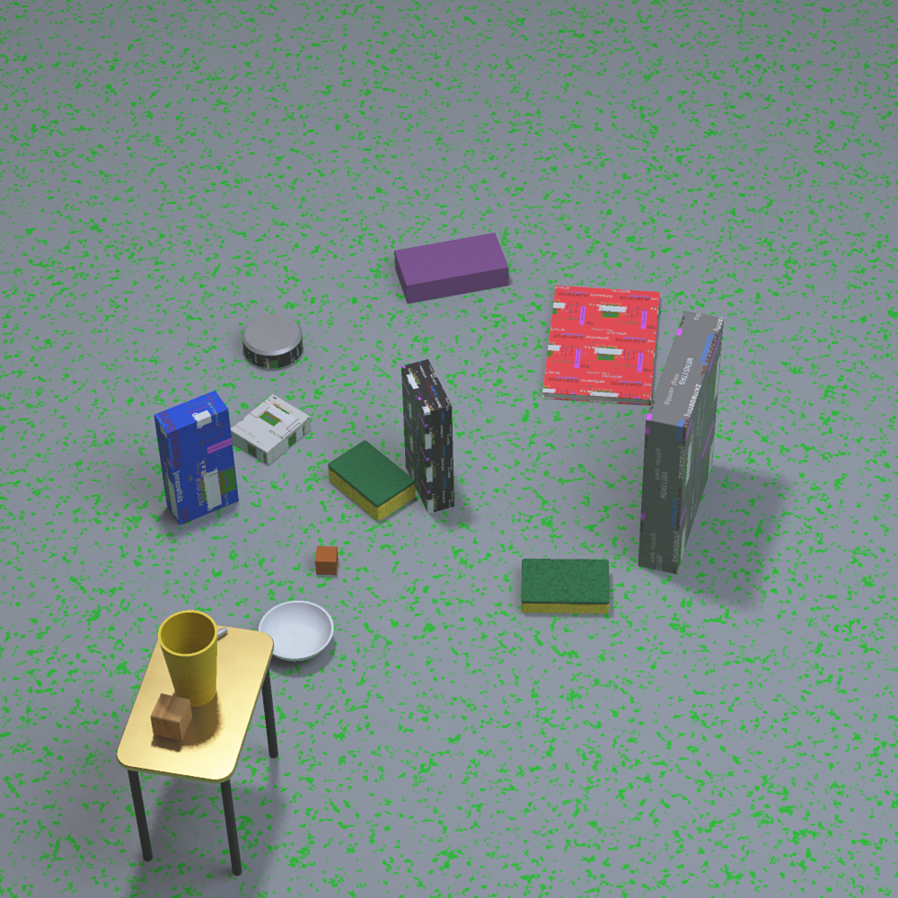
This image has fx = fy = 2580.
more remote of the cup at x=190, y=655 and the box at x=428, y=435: The box.
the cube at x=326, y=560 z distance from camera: 335 centimetres.
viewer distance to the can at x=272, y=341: 363 centimetres.
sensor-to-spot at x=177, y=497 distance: 340 centimetres.
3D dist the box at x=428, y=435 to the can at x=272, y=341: 39 centimetres.
